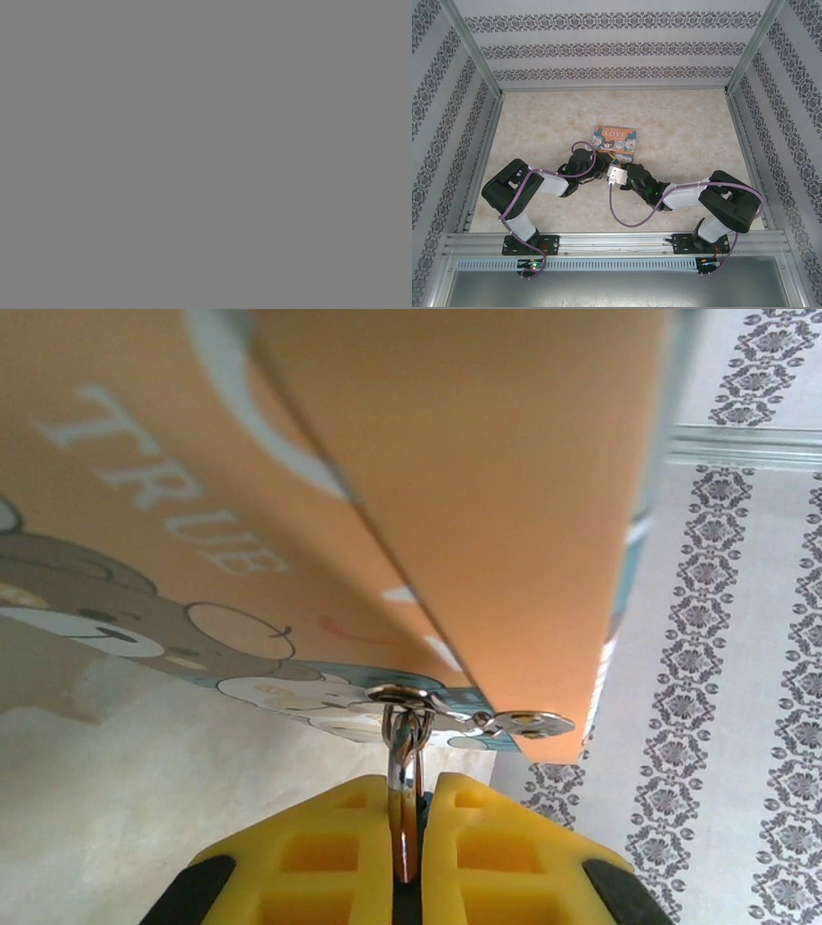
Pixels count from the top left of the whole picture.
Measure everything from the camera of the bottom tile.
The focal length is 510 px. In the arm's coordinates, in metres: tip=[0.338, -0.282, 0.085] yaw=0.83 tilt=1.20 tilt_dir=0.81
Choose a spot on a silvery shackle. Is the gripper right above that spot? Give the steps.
Silvery shackle: at (405, 752)
Where the gripper would land: (130, 717)
Gap right in the picture: about -0.010 m (measured parallel to the ground, though from here the point appears right of the landing spot)
Gap up in the picture: about 0.023 m (measured parallel to the ground, though from here the point appears below the landing spot)
Picture right, in the arm's axes = (cos(yaw), sin(yaw)) = (cos(0.83), sin(0.83)) = (0.675, 0.738)
Picture up, in the arm's axes = (-sin(yaw), cos(yaw)) = (-0.738, 0.675)
Move = gap right * picture right + gap up * picture up = -0.010 * (0.675, 0.738) + 0.023 * (-0.738, 0.675) = (-0.024, 0.008) m
Target = tip + move = (0.338, -0.282) + (-0.024, 0.008) = (0.314, -0.274) m
Length of the move = sqrt((-0.024)^2 + 0.008^2) = 0.025 m
Lined up (within 0.02 m)? 0.025 >= 0.02, so no
